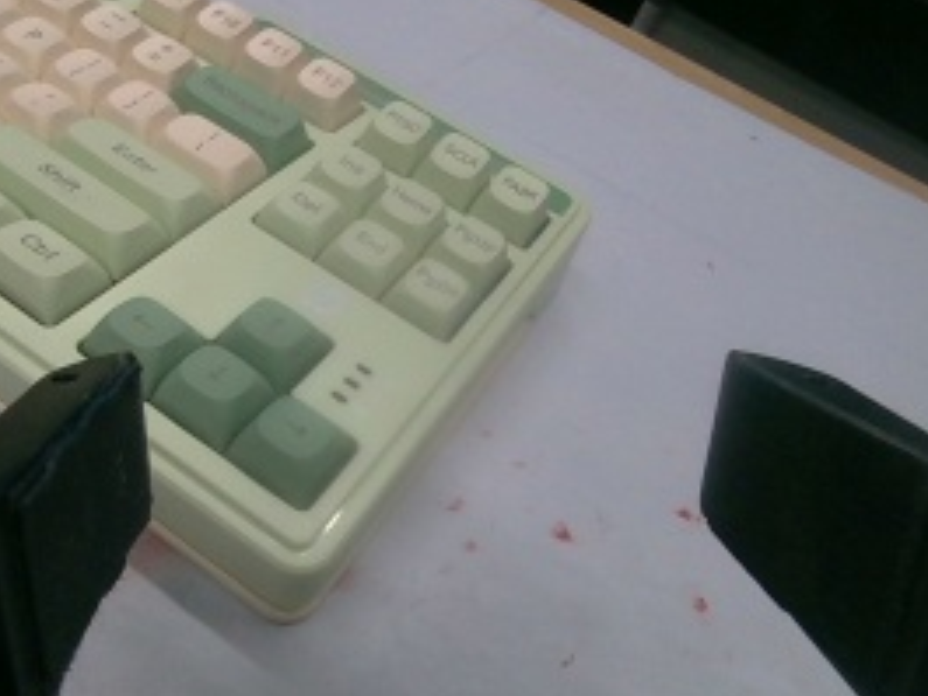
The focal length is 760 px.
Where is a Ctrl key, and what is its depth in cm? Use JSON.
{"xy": [36, 267], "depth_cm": 15.5}
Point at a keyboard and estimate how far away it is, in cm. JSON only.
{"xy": [75, 159], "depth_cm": 18.3}
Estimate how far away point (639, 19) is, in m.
1.527
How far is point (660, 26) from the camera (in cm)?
152.2
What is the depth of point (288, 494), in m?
0.144
